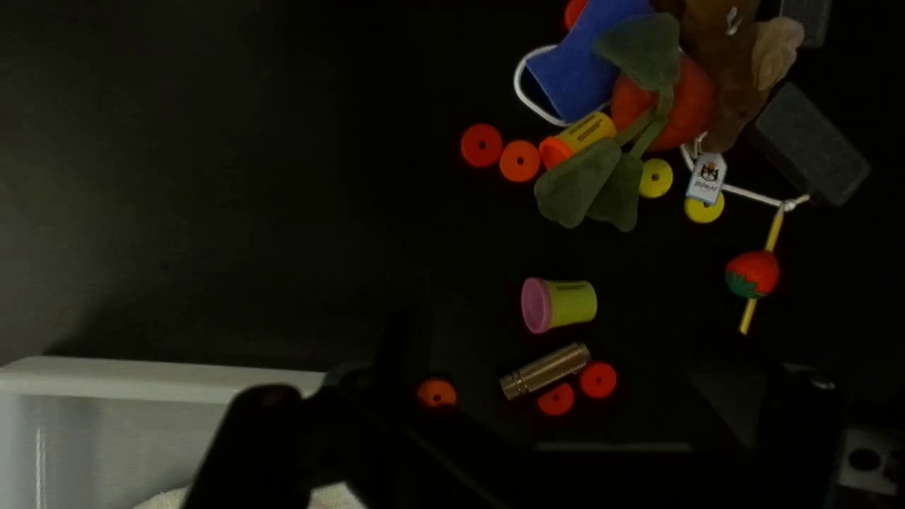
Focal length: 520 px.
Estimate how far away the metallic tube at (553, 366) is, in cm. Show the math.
Physical size ≈ 9.0 cm
Edge pixels: (502, 391), (588, 351)
Size in the image = √((588 − 502)² + (391 − 351)²) = 95 px
Distance from the camera = focal length × physical size / size in the image = 520 × 9.0 / 95 = 49.3 cm
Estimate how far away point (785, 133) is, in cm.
46.6
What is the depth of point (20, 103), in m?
0.390
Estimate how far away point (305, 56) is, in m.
0.406
